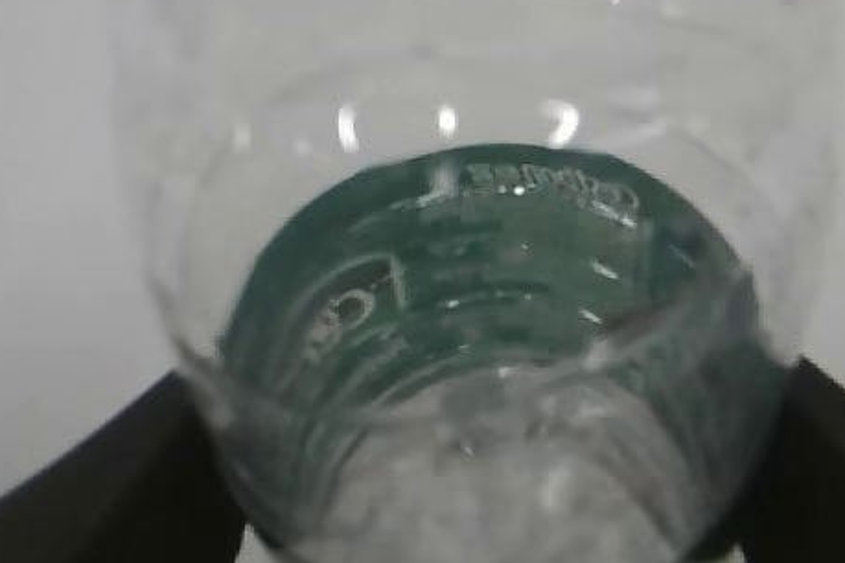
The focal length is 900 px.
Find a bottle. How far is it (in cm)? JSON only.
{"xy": [472, 102], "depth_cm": 26.2}
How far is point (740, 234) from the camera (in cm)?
21.4
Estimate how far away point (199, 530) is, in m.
0.099
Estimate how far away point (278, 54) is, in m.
0.282
